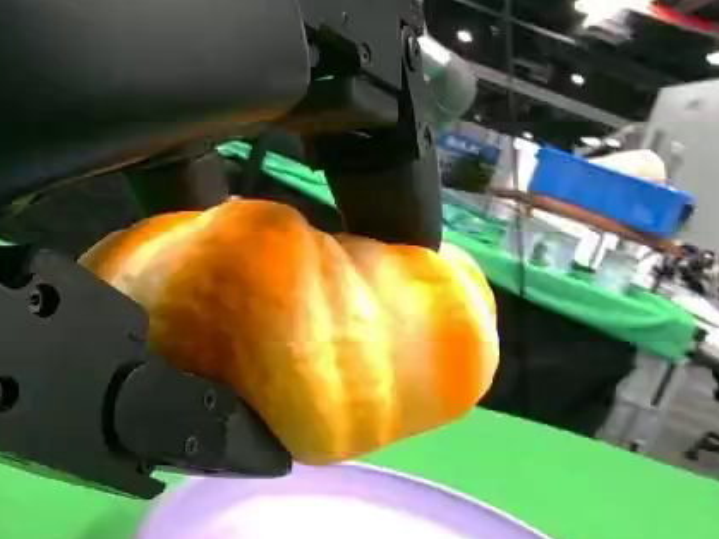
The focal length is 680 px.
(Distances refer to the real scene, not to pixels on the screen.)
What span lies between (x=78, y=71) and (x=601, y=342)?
991mm

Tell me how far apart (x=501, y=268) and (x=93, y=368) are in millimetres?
905

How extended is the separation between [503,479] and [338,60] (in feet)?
1.13

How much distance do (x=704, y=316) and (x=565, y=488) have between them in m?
1.19

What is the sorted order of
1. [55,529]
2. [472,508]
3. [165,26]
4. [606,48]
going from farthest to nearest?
[606,48], [472,508], [55,529], [165,26]

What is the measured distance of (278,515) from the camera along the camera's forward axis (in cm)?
26.6

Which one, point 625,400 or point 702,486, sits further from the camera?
point 625,400

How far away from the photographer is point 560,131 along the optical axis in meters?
5.99

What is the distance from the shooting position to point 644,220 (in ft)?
3.43

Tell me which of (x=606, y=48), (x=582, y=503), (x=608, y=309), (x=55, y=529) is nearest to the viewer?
(x=55, y=529)

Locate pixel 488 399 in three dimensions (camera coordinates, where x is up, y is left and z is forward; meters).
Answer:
(-0.190, -0.186, 0.992)

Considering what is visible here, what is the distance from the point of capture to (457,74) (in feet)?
5.23

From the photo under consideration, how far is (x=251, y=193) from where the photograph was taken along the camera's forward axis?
3.010 ft

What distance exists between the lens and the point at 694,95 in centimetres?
152.7

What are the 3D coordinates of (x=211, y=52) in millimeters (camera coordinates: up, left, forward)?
(25, 17, 77)

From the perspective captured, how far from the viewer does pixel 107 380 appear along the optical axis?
0.09 meters

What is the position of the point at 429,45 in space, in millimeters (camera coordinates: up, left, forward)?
(510, -158, 1559)

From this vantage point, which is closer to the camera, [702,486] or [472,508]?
[472,508]

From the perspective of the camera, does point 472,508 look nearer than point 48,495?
No

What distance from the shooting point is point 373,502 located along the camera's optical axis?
0.972 feet

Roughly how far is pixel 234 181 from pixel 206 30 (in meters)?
0.86

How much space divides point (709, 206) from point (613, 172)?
0.44 metres

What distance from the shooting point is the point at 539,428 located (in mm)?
542
